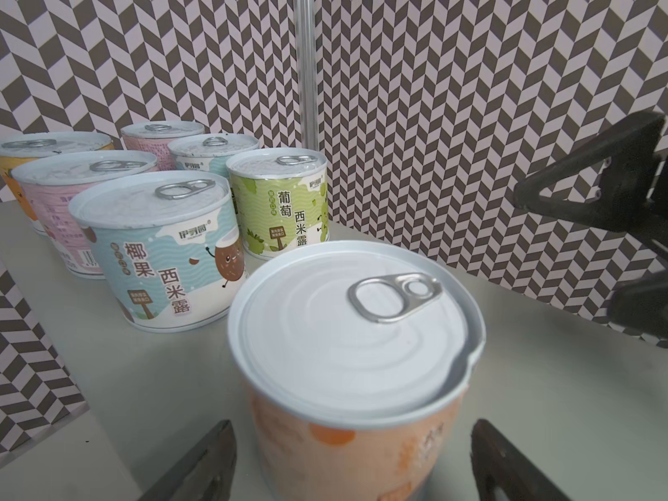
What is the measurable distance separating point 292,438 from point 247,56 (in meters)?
0.675

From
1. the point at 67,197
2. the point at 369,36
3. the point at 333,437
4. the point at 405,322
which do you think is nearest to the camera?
the point at 333,437

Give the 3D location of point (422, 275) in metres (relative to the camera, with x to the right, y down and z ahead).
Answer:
(0.033, 0.009, 0.102)

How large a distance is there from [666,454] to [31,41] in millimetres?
643

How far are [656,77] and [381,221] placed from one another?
0.518 metres

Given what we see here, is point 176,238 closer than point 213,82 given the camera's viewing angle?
Yes

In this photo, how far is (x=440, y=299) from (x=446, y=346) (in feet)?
0.063

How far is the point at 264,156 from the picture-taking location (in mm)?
243

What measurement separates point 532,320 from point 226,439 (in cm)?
18.1

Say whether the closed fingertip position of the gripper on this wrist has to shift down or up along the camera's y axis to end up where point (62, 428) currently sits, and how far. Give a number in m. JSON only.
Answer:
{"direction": "down", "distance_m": 0.219}

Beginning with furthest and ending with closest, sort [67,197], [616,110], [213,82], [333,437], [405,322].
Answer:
[213,82]
[616,110]
[67,197]
[405,322]
[333,437]

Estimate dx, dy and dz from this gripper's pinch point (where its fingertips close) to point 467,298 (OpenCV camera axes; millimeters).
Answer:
(40, -43, 0)

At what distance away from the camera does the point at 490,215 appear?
1.955 feet

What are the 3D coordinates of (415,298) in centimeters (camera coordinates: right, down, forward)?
(2.7, 1.5, 9.1)

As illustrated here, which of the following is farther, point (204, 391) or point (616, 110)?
point (616, 110)

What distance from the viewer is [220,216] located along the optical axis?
154 mm

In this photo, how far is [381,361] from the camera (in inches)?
2.80

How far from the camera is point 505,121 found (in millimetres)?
521

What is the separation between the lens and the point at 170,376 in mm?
135

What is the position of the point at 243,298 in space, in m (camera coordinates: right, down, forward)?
(-0.028, 0.015, 0.089)

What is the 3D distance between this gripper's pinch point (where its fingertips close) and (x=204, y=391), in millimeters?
75

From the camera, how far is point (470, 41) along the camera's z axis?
51.1 centimetres

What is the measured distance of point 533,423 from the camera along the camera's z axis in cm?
11.5

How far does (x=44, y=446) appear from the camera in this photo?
0.435m

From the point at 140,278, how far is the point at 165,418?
62mm

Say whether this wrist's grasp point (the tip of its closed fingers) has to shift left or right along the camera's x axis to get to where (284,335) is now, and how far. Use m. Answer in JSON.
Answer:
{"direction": "left", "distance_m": 0.018}
